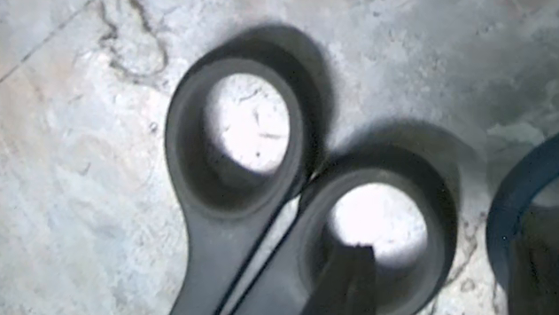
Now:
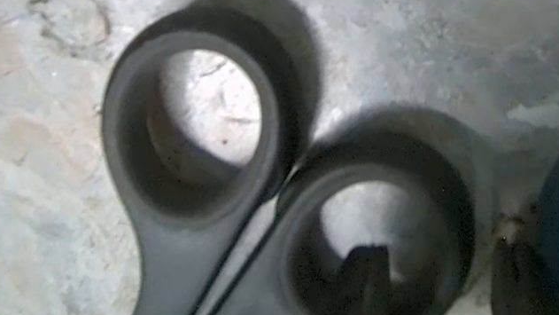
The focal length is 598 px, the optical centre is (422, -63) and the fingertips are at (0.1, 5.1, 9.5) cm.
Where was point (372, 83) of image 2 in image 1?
[380, 105]
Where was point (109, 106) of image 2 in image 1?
[171, 118]
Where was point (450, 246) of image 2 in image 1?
[436, 239]
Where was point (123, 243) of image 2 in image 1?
[168, 241]
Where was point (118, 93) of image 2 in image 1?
[178, 109]
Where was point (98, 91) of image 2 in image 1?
[157, 110]
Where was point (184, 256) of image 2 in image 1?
[224, 245]
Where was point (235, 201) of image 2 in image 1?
[266, 199]
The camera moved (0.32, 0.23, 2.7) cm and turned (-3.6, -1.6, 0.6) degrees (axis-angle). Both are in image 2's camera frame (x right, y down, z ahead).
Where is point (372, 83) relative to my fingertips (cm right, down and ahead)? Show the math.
Match in image 1: (380, 105)
Lens distortion: small
With the camera's turn undone = (380, 105) rotated by (3.6, 1.6, -0.6) degrees = (399, 65)
Parallax in x = 399 - 372 = 27 px
Pixels from centre = 399 - 422 = -23 px
Depth = (focal length · move right - pixels from centre · move ahead) / parallax = (598 · 0.32 - (-23) · 2.7) / 27 = (191.36 - (-62.1)) / 27 = 253.46 / 27 = 9.4 cm
Right of the camera ≈ -0.8 cm
Down from the camera ≈ 2.1 cm
Offset = (right, down, depth) - fingertips = (-0.8, 2.1, 9.4) - (0.1, 5.1, 9.5) = (-0.9, -3.0, -0.1) cm
Between the fingers? no
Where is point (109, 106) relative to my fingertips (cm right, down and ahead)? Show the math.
Match in image 1: (171, 118)
Lens distortion: small
With the camera's turn undone = (171, 118) rotated by (3.6, 1.6, -0.6) degrees = (196, 78)
Parallax in x = 196 - 109 = 87 px
Pixels from centre = 196 - 422 = -226 px
Depth = (focal length · move right - pixels from centre · move ahead) / parallax = (598 · 0.32 - (-226) · 2.7) / 87 = (191.36 - (-610.2)) / 87 = 801.56 / 87 = 9.2 cm
Right of the camera ≈ -4.8 cm
Down from the camera ≈ 2.4 cm
Offset = (right, down, depth) - fingertips = (-4.8, 2.4, 9.2) - (0.1, 5.1, 9.5) = (-4.9, -2.7, -0.3) cm
Between the fingers? no
